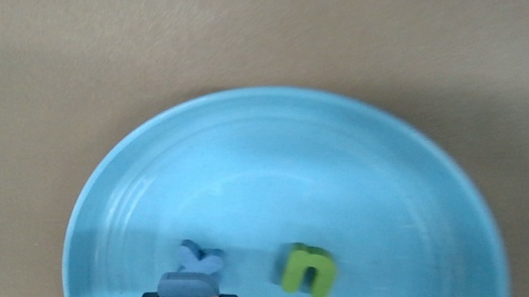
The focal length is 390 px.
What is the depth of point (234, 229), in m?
0.194
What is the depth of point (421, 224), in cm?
17.6
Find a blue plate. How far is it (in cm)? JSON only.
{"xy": [246, 173], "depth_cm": 18.6}
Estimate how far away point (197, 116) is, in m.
0.167
